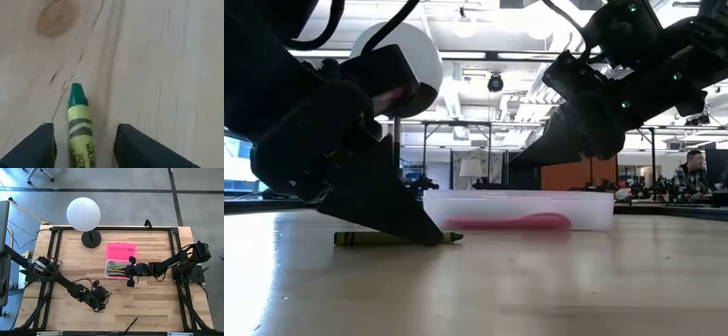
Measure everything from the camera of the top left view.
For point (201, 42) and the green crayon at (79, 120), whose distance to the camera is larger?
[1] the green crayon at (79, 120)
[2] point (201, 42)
2

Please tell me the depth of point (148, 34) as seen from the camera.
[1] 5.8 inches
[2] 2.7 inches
1

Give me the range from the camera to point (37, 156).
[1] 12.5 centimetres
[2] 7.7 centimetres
2

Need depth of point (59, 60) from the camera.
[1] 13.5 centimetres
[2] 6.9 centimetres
1

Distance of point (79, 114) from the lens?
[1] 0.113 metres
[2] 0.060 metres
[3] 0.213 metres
1

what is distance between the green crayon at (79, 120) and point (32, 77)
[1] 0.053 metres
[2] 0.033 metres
2

